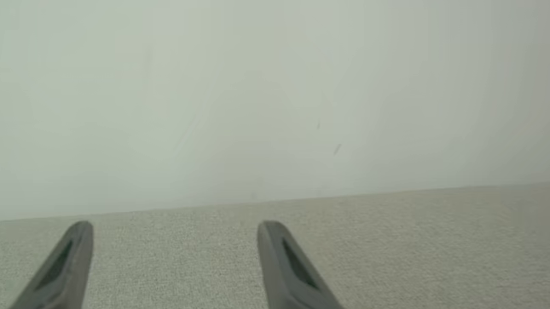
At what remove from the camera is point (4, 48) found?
44.2 centimetres

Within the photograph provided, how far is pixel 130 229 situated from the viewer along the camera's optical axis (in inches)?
13.99

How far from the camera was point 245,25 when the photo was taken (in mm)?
527

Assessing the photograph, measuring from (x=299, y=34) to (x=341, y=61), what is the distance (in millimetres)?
67

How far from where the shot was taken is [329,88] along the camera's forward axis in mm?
586

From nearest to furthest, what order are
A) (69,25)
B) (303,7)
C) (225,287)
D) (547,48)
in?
(225,287), (69,25), (303,7), (547,48)

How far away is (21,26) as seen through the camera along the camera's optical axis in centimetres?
44.2

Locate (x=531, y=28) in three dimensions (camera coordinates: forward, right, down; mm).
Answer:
(651, 329, -164)

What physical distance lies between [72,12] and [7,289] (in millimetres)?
335

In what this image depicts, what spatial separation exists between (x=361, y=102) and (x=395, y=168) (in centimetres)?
11.9

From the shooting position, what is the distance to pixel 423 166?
2.202 feet

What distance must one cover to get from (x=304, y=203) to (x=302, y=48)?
0.712 feet

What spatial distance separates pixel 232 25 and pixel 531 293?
39.3 centimetres

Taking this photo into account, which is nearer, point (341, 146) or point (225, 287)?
point (225, 287)

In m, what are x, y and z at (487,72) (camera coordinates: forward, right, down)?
(0.652, 0.277, -0.107)

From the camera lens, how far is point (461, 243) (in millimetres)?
373

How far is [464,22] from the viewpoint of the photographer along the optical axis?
0.617 metres

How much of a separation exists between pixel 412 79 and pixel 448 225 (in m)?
0.270

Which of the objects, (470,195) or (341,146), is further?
(341,146)

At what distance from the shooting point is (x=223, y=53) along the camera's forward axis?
528mm

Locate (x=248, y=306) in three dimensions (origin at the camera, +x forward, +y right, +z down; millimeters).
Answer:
(266, -17, 98)

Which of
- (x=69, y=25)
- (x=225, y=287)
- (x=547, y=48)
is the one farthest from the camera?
(x=547, y=48)

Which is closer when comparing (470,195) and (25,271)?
(25,271)
